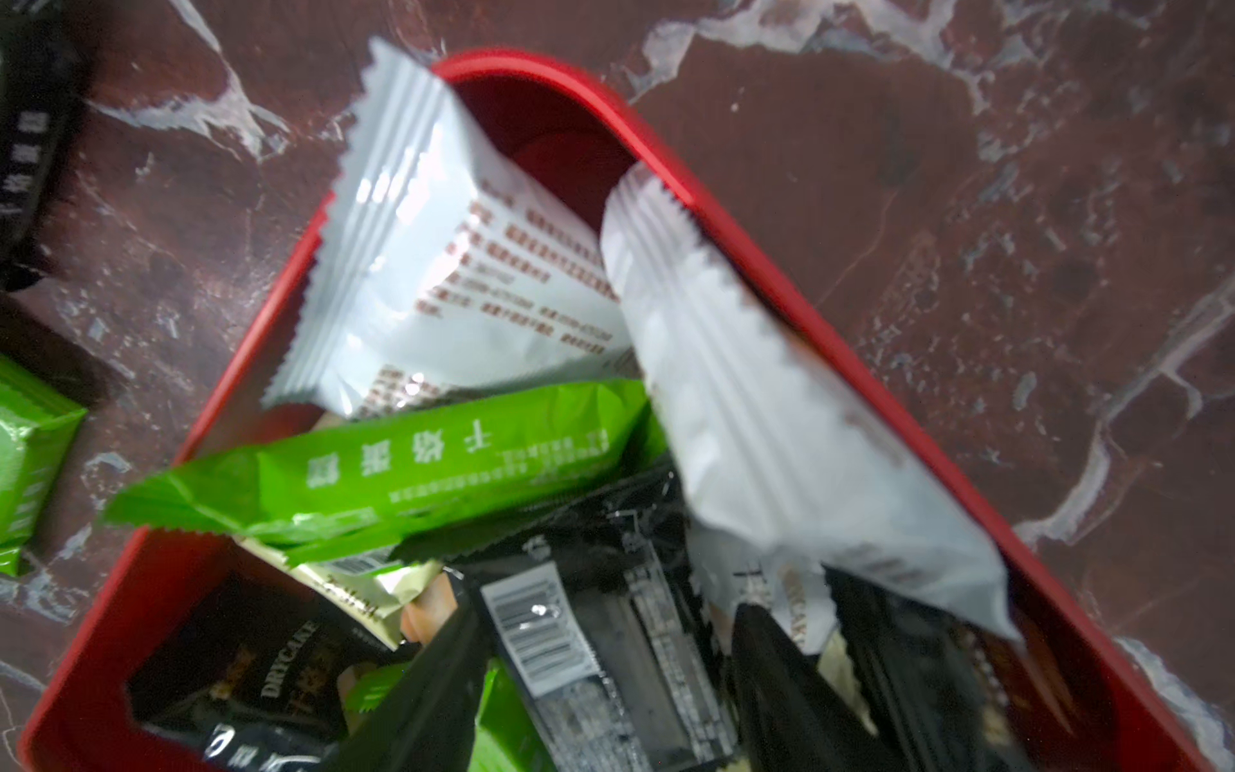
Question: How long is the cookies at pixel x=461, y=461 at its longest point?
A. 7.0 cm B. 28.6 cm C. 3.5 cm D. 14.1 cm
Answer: A

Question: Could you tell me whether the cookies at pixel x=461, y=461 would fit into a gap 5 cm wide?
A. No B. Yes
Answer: B

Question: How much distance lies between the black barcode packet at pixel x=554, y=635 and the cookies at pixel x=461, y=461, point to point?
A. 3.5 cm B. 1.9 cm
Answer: A

